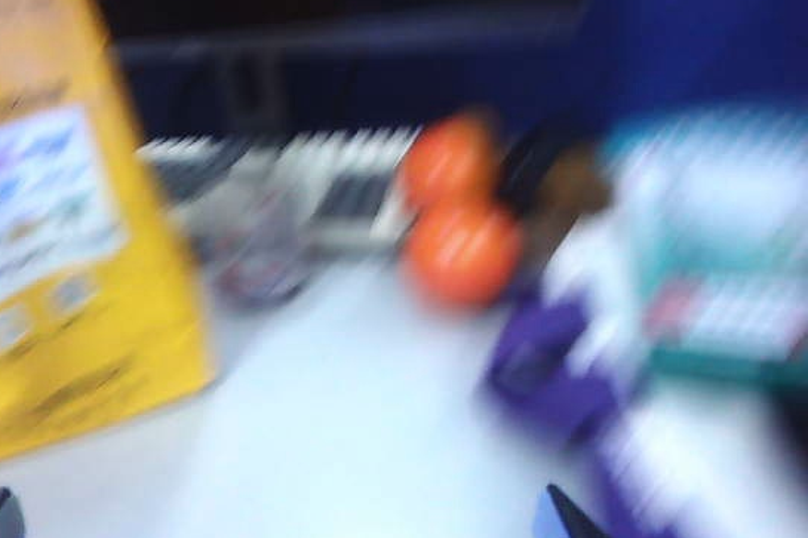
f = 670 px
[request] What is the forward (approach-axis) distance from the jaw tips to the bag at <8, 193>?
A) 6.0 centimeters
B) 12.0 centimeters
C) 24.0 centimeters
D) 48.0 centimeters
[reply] C
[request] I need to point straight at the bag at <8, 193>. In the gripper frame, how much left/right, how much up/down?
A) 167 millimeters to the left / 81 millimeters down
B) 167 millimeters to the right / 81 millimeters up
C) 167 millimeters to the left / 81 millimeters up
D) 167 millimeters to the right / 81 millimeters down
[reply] A
